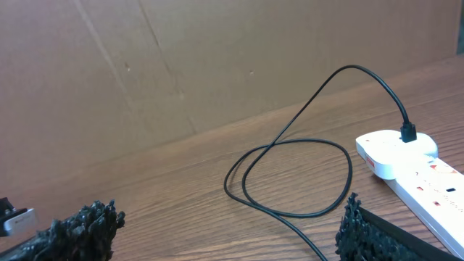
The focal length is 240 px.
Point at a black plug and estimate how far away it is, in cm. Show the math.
Pixel: (408, 129)
Edges: (407, 123), (410, 141)
Span in the image = sqrt((410 - 407)**2 + (141 - 123)**2) = 18 px
Physical span ~ 2.1 cm
Depth = focal length * physical span / span in the image = 240 * 2.1 / 18 = 28.0 cm
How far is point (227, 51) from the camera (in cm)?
56.6
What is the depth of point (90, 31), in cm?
56.4
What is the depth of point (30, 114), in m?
0.664
